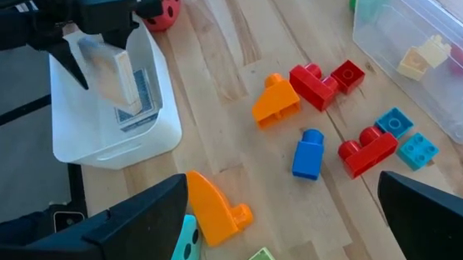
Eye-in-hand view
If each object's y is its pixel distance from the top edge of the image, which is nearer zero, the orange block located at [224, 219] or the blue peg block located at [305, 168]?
The blue peg block.

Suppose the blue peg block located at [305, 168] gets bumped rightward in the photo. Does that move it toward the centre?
No.

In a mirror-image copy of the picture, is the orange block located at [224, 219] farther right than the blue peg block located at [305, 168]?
Yes.

